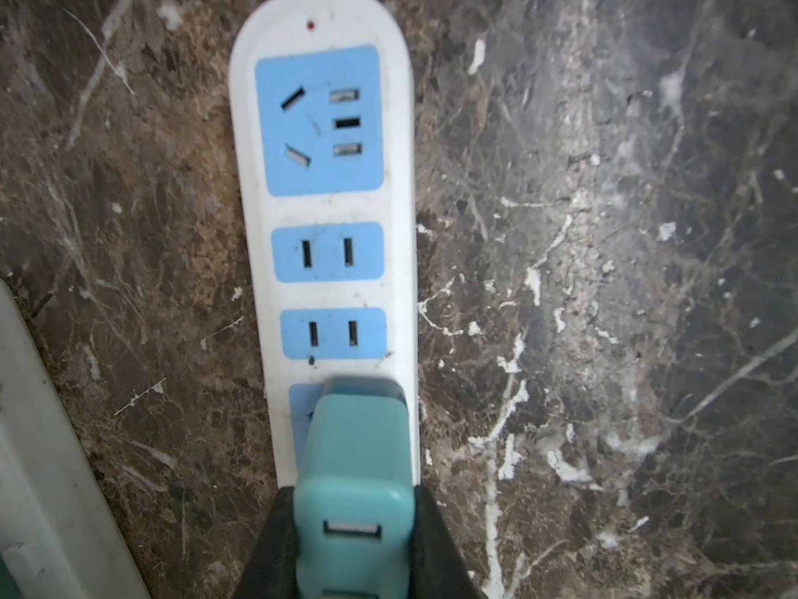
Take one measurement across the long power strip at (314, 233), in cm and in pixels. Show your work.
Physical size ≈ 5.0 cm
Endpoints: (247, 235), (414, 232)
Apparent size = √((414 - 247)² + (235 - 232)²) = 167 px
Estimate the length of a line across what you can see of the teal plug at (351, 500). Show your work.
Physical size ≈ 2.5 cm
Endpoints: (294, 500), (414, 502)
Apparent size = √((414 - 294)² + (502 - 500)²) = 120 px
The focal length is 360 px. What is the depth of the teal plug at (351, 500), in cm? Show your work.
Distance = focal length × physical size / apparent size = 360 × 2.5 / 120 = 7.5 cm
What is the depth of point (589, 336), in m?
0.133
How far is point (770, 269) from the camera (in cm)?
12.0
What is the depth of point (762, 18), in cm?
10.4
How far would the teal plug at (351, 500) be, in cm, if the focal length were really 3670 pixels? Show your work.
Distance = focal length × physical size / apparent size = 3670 × 2.5 / 120 = 76.5 cm
